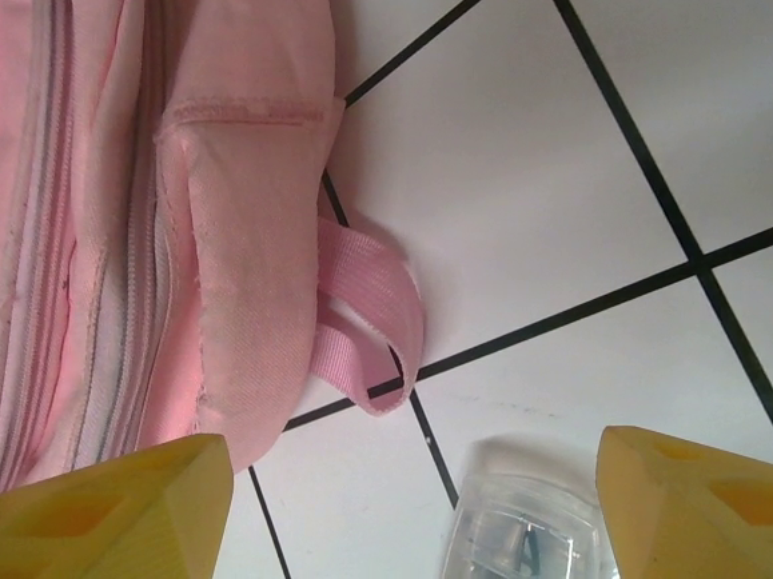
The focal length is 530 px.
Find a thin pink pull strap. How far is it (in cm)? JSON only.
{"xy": [363, 275], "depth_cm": 18.5}
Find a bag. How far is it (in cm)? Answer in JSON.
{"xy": [158, 112], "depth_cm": 15.1}
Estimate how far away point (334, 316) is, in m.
0.200
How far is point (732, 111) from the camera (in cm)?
12.8
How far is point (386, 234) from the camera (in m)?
0.186
